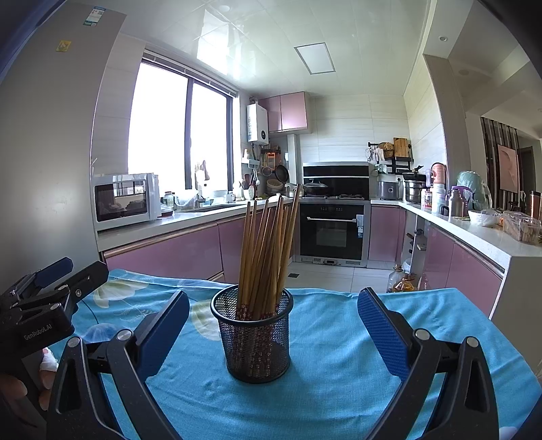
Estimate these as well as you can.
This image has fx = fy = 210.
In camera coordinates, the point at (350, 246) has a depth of 228.1 centimeters.
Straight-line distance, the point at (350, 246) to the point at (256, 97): 241.2 centimeters.
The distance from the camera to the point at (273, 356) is 19.9 centimeters.
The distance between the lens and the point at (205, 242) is 113.3 centimeters.
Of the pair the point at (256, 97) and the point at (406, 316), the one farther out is the point at (256, 97).
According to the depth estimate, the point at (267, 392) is 18.3 centimeters from the camera.
